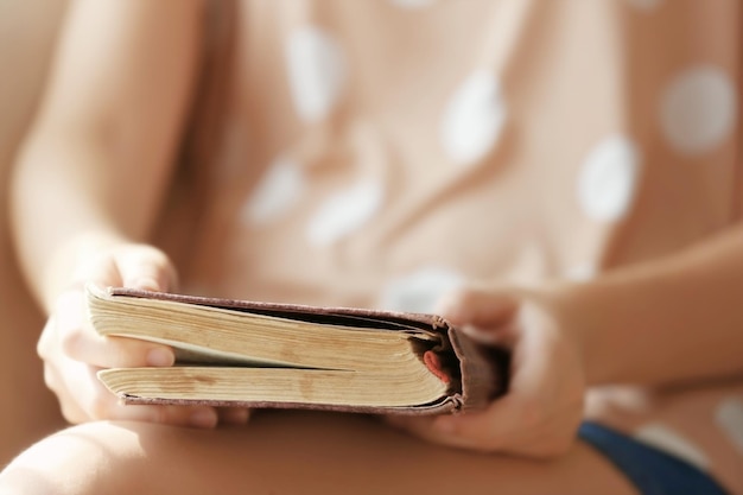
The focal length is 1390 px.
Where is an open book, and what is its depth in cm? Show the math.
Location: (297, 354)
Edges: (94, 325), (503, 375)
Size in pixels = sqrt((503 - 94)^2 + (375 - 325)^2) = 412 px
Real size: about 14.5 cm
Distance from the camera = focal length * real size / size in pixels = 1390 * 14.5 / 412 = 48.9 cm
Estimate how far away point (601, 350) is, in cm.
64.1
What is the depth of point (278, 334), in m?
0.486
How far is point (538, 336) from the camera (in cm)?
58.5
